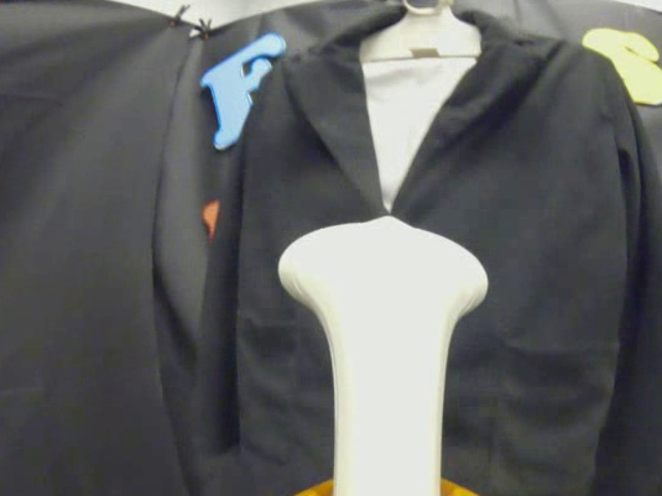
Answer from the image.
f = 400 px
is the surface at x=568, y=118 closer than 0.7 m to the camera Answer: yep
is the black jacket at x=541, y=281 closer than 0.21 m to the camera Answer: nope
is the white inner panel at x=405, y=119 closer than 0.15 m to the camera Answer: nope
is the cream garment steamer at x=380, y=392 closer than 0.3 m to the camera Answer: yep
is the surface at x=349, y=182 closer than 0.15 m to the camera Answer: nope
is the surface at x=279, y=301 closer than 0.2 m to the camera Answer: nope
